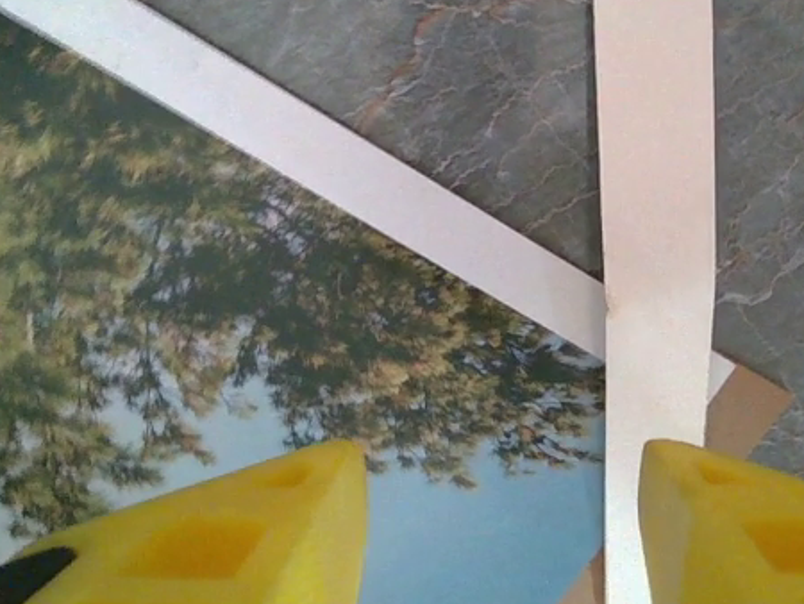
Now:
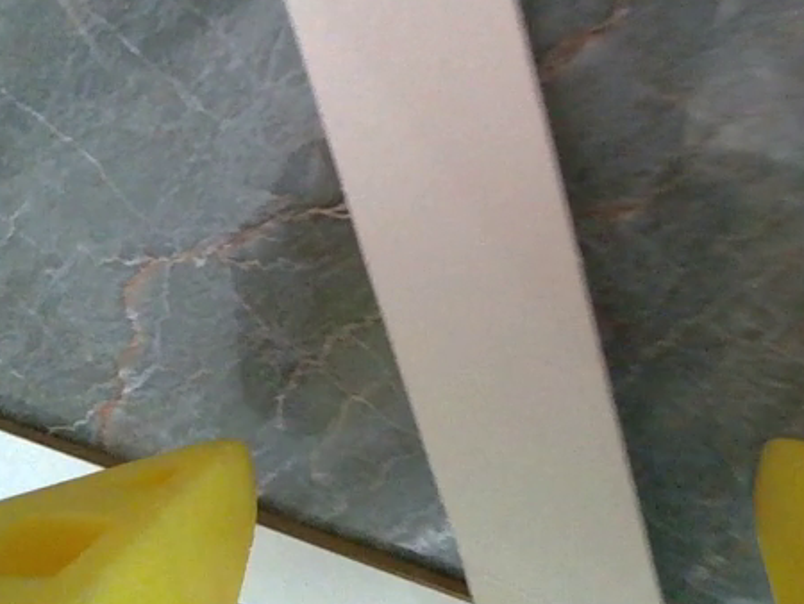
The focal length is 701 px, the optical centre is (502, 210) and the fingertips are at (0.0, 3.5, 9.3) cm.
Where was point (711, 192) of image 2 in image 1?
[770, 25]
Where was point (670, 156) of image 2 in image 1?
[755, 1]
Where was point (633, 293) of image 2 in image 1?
[721, 77]
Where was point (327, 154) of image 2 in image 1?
out of view
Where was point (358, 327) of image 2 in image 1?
[560, 73]
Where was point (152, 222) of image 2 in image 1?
out of view
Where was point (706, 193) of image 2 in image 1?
[767, 26]
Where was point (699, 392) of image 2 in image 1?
[740, 146]
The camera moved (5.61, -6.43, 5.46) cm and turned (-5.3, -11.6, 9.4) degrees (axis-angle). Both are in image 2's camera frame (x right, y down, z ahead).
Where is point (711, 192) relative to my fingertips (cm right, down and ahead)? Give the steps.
In image 1: (770, 25)
Lens distortion: small
Corrected for the turn = (770, 25) rotated by (5.3, 11.6, -9.4) degrees = (915, -130)
Parallax in y = -130 - 192 = -322 px
Pixels from centre = -130 - 210 = -340 px
Depth = (focal length · move down - pixels from centre · move ahead) / parallax = (701 · (-6.43) - (-340) · 5.46) / (-322) = (-4507.43 - (-1856.4)) / (-322) = -2651.03 / (-322) = 8.2 cm
Right of the camera = (x - centre x) · depth / focal length = (711 - 502) · 8.2 / 701 = 2.4 cm
Down from the camera = (y - centre y) · depth / focal length = (192 - 210) · 8.2 / 701 = -0.2 cm
From the fingertips = (right, down, depth) - fingertips = (2.4, -0.2, 8.2) - (0.0, 3.5, 9.3) = (2.4, -3.7, -1.1) cm
Between the fingers? no
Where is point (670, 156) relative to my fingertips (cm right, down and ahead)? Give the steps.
In image 1: (755, 1)
Lens distortion: small
Corrected for the turn = (755, 1) rotated by (5.3, 11.6, -9.4) degrees = (893, -154)
Parallax in y = -154 - 156 = -310 px
Pixels from centre = -154 - 210 = -364 px
Depth = (focal length · move down - pixels from centre · move ahead) / parallax = (701 · (-6.43) - (-364) · 5.46) / (-310) = (-4507.43 - (-1987.44)) / (-310) = -2519.99 / (-310) = 8.1 cm
Right of the camera = (x - centre x) · depth / focal length = (670 - 502) · 8.1 / 701 = 1.9 cm
Down from the camera = (y - centre y) · depth / focal length = (156 - 210) · 8.1 / 701 = -0.6 cm
From the fingertips = (right, down, depth) - fingertips = (1.9, -0.6, 8.1) - (0.0, 3.5, 9.3) = (1.9, -4.1, -1.2) cm
Between the fingers? no
